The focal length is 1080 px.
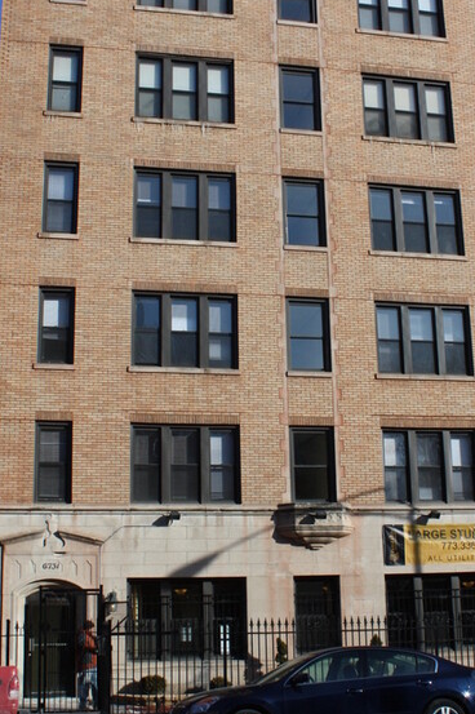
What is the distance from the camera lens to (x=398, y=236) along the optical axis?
27065 mm

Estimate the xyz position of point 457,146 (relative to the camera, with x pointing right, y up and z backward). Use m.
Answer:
(5.80, 5.54, -28.14)

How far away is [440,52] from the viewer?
2895 cm

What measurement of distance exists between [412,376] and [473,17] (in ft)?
35.0

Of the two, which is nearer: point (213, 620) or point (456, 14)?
point (213, 620)

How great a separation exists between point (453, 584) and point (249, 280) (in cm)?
866

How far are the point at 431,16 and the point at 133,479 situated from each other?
15234mm

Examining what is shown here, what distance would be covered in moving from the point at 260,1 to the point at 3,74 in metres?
6.96

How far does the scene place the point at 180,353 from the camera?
25.3m

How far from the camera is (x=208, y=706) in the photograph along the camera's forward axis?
1480 centimetres

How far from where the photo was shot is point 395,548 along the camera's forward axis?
82.1 feet

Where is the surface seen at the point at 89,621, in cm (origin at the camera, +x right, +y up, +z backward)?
(-310, -555, -2285)

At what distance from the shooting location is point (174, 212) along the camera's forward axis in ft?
85.7

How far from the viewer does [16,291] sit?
2472 cm

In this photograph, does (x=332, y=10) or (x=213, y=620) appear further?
(x=332, y=10)

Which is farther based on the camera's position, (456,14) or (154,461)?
(456,14)

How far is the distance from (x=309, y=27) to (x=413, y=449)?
11.4 metres

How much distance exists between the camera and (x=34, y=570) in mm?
23191

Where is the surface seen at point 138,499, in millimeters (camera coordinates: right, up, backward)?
(-2215, -3191, -24395)

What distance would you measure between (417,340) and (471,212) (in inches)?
152

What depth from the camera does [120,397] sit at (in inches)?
965
